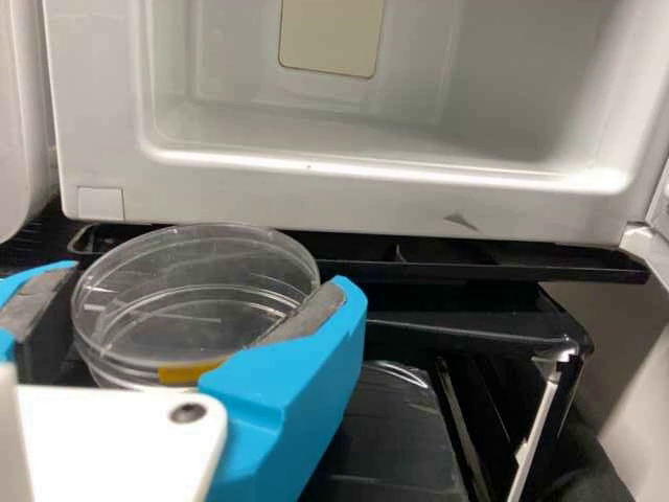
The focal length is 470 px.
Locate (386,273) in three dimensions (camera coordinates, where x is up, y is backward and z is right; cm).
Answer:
(-1.3, -25.3, 2.9)

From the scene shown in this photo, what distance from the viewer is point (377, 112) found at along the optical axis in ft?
1.669

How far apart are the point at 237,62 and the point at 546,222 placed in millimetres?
332

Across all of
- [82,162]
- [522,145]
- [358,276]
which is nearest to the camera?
[82,162]

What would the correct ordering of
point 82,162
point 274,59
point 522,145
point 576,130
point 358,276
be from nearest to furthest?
1. point 82,162
2. point 358,276
3. point 576,130
4. point 522,145
5. point 274,59

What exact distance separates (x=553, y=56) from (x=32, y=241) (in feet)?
1.239

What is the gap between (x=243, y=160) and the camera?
0.230 m

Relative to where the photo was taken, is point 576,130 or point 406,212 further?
point 576,130

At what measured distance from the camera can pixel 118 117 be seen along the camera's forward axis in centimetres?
20.9

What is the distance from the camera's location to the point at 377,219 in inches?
9.97

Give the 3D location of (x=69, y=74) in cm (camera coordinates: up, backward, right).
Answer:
(7.4, -19.8, -11.1)

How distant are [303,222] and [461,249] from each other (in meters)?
0.101

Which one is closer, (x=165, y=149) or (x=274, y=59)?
(x=165, y=149)

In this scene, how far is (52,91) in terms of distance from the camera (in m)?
0.200

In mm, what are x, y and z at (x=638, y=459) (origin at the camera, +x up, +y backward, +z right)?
(-143, -321, 208)

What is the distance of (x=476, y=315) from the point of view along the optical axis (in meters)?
0.271

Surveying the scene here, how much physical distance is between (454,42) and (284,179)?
0.345 meters

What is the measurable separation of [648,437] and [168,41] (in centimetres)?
40.3

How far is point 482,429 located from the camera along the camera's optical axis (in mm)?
375

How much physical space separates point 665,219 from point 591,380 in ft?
0.621

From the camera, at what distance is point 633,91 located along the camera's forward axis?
272mm

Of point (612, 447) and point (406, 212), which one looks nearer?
point (406, 212)

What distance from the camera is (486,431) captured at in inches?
14.44
